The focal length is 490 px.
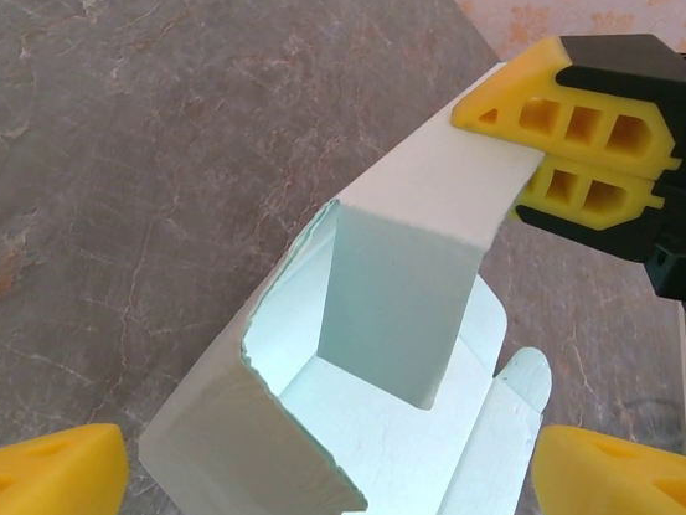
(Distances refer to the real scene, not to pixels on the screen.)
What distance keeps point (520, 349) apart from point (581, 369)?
0.086m

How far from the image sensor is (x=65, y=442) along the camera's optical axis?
0.079 metres

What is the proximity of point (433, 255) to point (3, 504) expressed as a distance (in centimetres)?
8.9

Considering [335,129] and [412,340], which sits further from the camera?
[335,129]

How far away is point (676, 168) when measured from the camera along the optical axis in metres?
0.133

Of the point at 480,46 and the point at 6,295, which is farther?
the point at 480,46

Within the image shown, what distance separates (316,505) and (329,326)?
0.044 metres

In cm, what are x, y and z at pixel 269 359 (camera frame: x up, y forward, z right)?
(-4.5, 21.5, -3.3)

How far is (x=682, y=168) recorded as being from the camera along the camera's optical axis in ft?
0.434

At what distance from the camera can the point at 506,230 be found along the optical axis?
16.76 inches

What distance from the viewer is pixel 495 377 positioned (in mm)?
320

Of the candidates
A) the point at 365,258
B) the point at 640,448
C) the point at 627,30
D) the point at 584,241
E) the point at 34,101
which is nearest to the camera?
the point at 640,448

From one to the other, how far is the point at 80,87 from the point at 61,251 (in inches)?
3.39

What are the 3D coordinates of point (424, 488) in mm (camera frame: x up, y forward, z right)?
(-117, 245, 41)

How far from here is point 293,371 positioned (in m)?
0.226

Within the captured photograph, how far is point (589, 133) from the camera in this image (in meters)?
0.140

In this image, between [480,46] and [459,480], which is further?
[480,46]

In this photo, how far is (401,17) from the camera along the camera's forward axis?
480 mm

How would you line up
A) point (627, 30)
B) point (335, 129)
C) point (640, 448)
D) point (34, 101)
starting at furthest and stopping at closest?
point (627, 30)
point (335, 129)
point (34, 101)
point (640, 448)

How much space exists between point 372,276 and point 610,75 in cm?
8.1

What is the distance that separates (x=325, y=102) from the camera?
0.340 metres

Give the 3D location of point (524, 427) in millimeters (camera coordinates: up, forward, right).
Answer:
(-108, 311, 115)

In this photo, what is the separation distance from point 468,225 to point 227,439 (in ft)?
0.239
